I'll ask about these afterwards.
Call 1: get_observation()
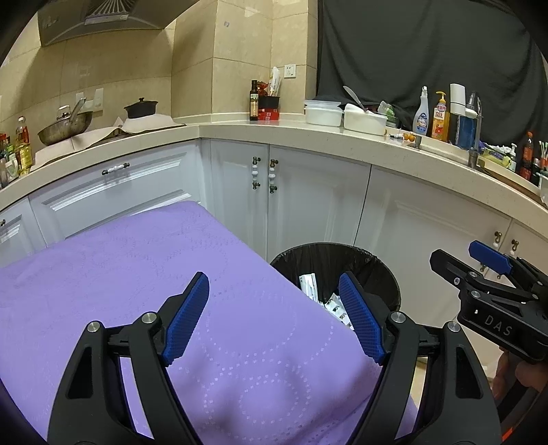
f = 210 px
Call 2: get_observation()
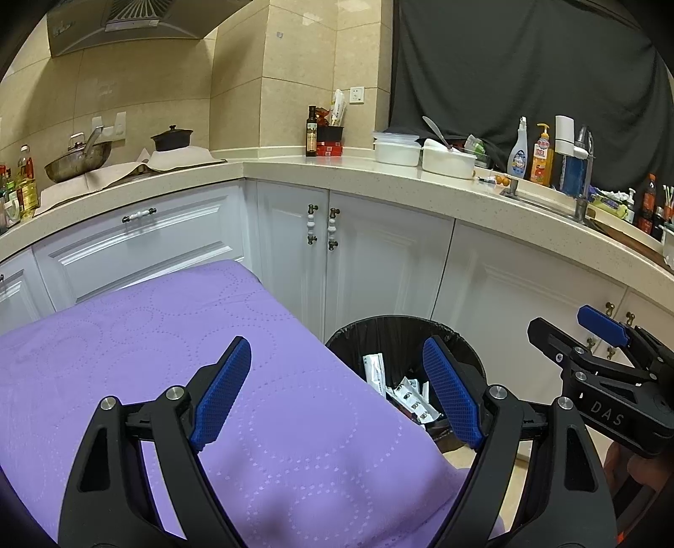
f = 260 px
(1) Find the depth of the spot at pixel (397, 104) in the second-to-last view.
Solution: 82.7 cm.
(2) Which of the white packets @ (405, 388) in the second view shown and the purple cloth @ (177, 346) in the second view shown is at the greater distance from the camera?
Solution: The white packets.
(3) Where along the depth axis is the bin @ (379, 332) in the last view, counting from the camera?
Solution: 49.5 cm.
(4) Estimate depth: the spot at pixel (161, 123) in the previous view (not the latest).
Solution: 80.4 cm.
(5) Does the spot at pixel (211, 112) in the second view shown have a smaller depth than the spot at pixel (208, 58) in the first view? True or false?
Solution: False.
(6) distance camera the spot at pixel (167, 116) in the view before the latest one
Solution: 87.8 cm.
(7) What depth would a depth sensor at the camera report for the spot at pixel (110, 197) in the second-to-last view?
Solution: 63.3 cm.
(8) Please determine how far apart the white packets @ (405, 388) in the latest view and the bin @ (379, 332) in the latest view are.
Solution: 12.8 cm.
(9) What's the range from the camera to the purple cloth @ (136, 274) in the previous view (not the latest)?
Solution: 27.6 cm.
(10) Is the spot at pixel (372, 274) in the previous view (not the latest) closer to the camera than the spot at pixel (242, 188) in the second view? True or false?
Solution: True.
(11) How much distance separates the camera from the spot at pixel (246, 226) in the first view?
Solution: 92.4 cm.
